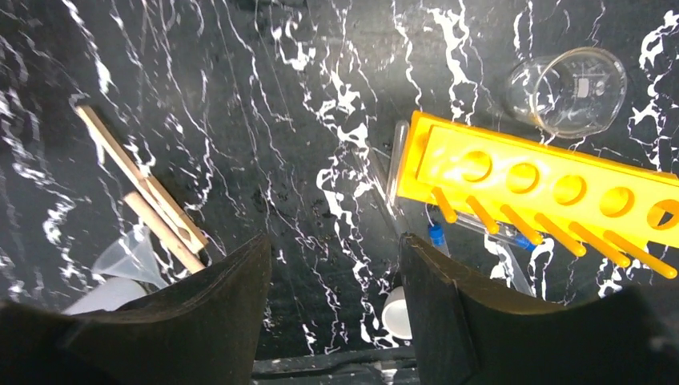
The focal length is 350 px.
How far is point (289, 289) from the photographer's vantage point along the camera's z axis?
1.249 ft

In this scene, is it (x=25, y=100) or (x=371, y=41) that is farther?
(x=25, y=100)

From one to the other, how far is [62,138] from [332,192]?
0.929 feet

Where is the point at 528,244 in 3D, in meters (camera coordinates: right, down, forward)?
(0.179, 0.046, 0.328)

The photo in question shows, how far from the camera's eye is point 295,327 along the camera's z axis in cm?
39.6

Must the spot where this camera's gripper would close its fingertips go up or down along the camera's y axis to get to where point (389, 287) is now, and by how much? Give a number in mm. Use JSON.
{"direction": "down", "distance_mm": 79}

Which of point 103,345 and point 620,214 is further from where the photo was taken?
point 620,214

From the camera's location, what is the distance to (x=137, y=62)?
1.053ft

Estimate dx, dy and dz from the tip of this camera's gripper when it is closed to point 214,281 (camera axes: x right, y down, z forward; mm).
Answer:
(-25, 5, -58)

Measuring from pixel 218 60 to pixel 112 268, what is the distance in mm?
268

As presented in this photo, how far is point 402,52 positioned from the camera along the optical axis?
11.62 inches

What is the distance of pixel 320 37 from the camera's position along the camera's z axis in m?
0.298

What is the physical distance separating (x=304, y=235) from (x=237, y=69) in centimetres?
17.1

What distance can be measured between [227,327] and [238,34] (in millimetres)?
284

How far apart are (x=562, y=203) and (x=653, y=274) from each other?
198mm

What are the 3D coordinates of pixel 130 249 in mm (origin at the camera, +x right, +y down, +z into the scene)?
(-233, 60, 384)

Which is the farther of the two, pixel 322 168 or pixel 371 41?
pixel 322 168

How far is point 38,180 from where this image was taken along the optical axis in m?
0.371

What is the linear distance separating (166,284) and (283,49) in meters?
0.287

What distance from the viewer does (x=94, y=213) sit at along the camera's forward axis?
37.7 cm

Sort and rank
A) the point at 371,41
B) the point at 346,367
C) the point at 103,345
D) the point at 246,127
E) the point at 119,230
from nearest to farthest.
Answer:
1. the point at 103,345
2. the point at 371,41
3. the point at 246,127
4. the point at 119,230
5. the point at 346,367

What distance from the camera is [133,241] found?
0.380 m

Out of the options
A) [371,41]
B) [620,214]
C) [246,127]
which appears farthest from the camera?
[246,127]

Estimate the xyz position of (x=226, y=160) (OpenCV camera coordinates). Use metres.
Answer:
(-0.112, -0.035, 0.342)

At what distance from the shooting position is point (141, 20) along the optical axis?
309 mm

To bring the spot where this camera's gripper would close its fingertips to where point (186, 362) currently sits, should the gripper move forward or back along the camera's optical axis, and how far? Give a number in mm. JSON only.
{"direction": "back", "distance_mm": 83}

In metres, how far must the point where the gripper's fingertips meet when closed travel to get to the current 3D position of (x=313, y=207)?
0.199
